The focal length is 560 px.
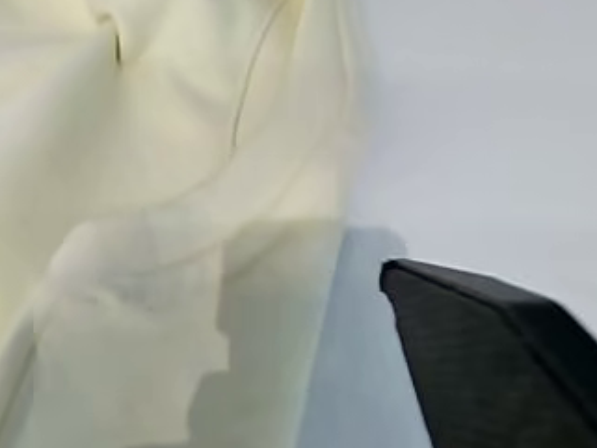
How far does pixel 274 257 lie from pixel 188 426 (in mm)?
42

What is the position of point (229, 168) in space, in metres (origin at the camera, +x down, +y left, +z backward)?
(-0.014, 0.017, -0.138)

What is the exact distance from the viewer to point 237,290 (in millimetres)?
123

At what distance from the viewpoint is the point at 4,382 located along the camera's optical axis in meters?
0.096

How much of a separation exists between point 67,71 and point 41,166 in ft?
0.120

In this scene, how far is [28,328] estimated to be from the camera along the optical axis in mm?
102

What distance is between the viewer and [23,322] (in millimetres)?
103

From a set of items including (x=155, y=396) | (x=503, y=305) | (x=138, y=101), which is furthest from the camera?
(x=138, y=101)

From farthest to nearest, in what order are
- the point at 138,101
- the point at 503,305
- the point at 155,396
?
the point at 138,101, the point at 155,396, the point at 503,305

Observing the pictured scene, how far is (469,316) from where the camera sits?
0.078 metres

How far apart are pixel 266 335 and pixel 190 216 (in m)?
0.032

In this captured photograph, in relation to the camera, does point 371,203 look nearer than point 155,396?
No

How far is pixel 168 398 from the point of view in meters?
0.111

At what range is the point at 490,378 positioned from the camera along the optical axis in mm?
73

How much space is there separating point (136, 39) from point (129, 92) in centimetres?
1.7

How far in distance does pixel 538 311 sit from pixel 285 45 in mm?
118

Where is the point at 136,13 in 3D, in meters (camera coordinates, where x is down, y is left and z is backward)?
(-0.062, 0.048, -0.166)

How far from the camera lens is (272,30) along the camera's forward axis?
0.169m

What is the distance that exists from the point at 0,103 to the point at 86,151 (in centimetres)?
3.1

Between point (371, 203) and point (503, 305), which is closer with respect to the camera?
point (503, 305)

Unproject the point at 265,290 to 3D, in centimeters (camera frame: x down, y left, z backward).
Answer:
(1.5, 0.8, -12.5)

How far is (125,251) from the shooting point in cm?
11.7
